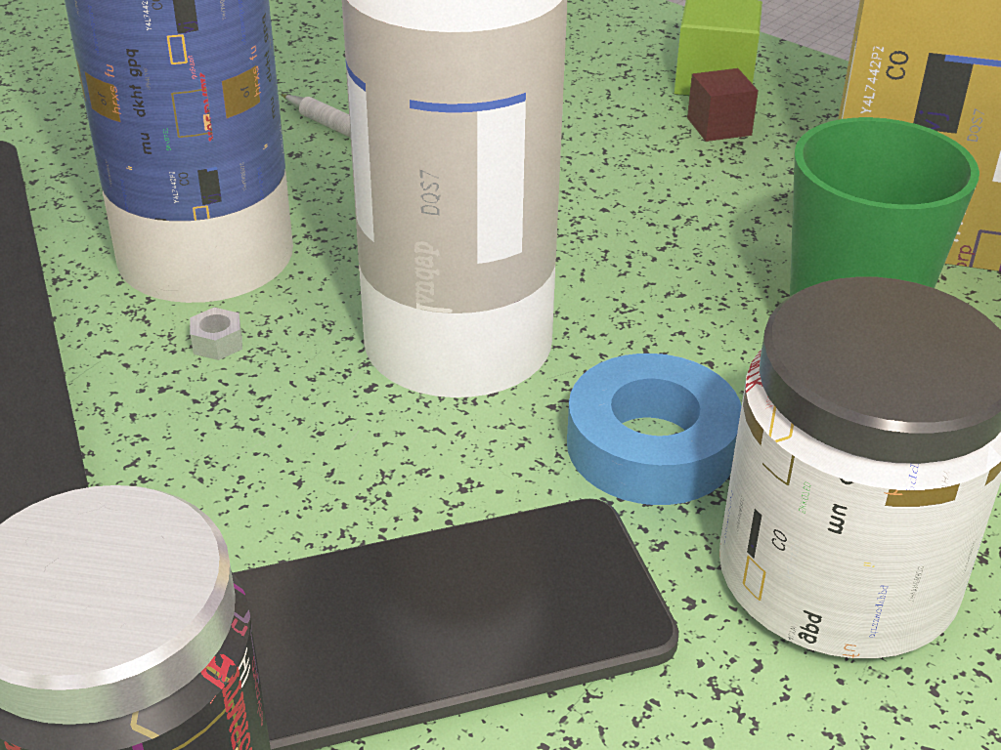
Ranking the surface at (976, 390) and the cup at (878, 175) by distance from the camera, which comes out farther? the cup at (878, 175)
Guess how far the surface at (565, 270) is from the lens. about 59.7cm
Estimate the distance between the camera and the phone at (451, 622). about 43.2cm
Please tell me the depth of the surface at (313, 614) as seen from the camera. about 43.4cm
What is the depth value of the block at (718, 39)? about 70.0cm
